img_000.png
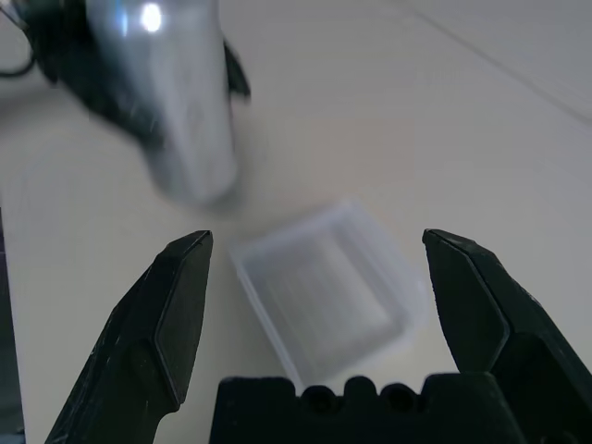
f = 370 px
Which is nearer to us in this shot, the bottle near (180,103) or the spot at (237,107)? The bottle near (180,103).
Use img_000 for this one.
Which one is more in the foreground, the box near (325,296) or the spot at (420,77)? The box near (325,296).
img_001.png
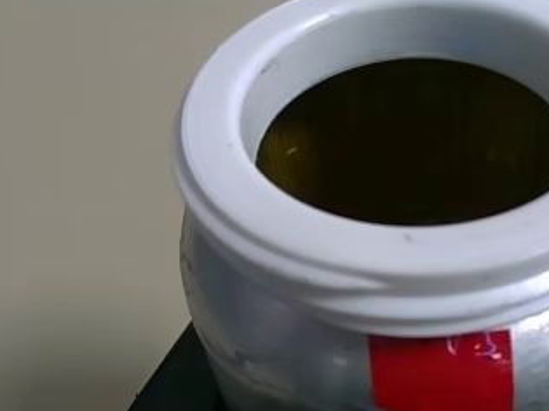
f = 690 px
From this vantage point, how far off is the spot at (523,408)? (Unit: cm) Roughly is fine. Approx. 6 centimetres.
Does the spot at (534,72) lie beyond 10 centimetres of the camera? No.
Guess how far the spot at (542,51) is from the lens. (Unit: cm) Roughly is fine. Approx. 8 centimetres.
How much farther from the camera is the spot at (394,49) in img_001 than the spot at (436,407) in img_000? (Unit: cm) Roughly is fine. 3 centimetres.
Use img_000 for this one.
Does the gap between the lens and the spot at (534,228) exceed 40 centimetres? No.
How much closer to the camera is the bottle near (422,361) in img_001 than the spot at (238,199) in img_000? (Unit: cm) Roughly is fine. 27 centimetres.
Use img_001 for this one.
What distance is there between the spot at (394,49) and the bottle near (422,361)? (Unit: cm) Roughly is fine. Approx. 4 centimetres.
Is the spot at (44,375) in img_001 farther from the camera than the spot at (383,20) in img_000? No.
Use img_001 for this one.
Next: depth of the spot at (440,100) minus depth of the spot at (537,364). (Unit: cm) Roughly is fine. Approx. 3 centimetres.
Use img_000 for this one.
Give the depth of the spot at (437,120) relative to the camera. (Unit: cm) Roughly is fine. Approx. 41 centimetres.
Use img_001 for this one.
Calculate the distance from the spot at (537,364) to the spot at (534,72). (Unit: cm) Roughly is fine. Approx. 3 centimetres.
